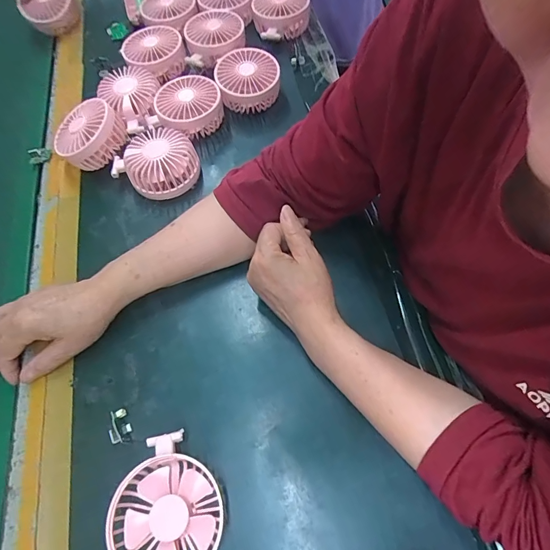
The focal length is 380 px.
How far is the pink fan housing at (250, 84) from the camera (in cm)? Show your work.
Edge pixels: (214, 79), (280, 79)
Real size ~ 9.3 cm
Size in the image = 280 - 214 = 66 px
Distance from the camera = focal length * real size / size in the image = 380 * 9.3 / 66 = 53.5 cm
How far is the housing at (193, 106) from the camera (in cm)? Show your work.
Edge pixels: (153, 106), (223, 106)
Real size ~ 9.4 cm
Size in the image = 223 - 153 = 70 px
Distance from the camera = focal length * real size / size in the image = 380 * 9.4 / 70 = 51.0 cm
